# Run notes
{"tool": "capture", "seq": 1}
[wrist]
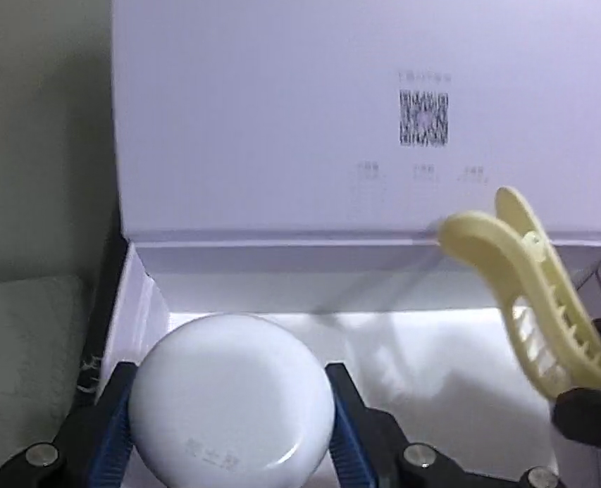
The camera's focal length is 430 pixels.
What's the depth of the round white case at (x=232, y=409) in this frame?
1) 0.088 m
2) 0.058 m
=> 1
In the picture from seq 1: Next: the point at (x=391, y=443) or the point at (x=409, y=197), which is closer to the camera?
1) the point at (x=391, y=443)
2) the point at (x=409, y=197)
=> 1
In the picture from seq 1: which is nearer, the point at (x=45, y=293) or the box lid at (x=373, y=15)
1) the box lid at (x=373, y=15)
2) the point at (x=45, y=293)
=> 1
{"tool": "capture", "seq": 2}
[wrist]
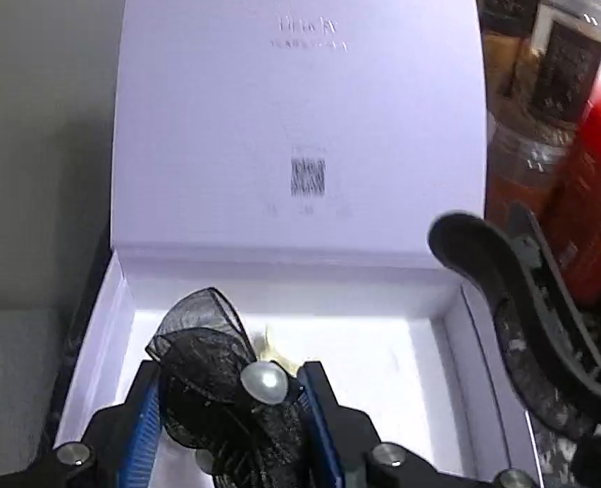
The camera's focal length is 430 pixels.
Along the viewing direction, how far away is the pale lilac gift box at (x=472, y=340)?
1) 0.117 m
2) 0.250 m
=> 2
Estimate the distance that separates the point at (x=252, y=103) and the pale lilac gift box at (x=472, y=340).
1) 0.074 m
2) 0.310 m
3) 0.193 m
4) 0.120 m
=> 3
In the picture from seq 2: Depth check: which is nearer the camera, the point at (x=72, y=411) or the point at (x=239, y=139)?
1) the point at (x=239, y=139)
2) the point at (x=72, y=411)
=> 2
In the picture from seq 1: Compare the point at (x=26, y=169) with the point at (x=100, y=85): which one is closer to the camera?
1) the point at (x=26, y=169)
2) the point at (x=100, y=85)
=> 2
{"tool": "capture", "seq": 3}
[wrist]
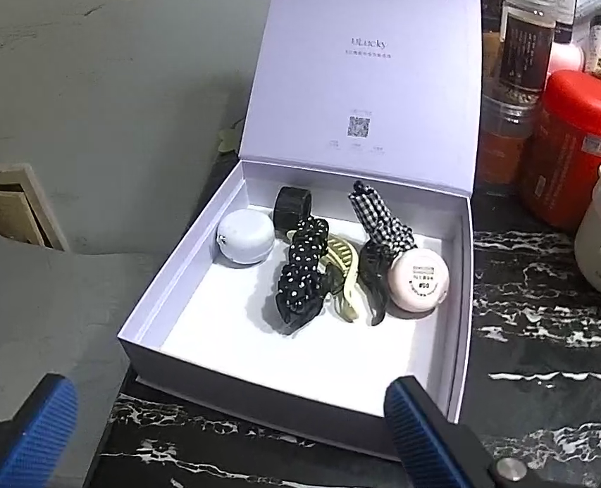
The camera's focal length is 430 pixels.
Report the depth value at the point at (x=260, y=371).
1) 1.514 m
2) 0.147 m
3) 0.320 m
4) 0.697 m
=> 3
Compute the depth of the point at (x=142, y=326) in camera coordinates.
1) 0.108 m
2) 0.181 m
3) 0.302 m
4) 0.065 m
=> 3
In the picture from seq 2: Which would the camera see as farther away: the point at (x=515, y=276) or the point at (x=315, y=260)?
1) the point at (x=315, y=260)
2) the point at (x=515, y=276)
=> 1
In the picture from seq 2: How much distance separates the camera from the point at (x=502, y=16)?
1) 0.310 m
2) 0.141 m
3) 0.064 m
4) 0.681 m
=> 1
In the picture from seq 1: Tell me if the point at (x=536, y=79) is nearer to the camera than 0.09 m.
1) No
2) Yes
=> 1
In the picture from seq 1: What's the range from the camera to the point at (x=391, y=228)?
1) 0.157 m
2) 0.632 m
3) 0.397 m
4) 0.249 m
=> 1
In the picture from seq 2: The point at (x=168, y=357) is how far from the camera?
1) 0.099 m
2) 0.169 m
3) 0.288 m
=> 1
